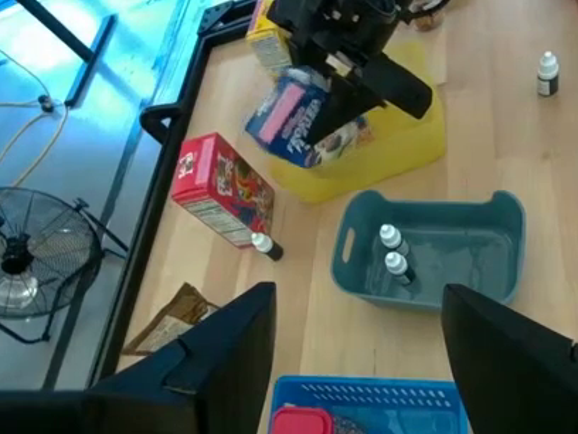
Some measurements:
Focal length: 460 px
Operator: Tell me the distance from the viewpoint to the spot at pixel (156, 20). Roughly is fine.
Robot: 293 cm
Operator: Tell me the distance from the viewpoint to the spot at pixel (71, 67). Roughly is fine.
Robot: 307 cm
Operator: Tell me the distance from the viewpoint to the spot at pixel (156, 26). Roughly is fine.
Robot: 289 cm
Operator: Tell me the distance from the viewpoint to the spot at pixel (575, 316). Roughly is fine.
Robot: 34 cm
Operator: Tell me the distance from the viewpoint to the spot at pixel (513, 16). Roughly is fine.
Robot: 51 cm
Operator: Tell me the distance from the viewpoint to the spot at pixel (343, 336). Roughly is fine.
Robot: 43 cm
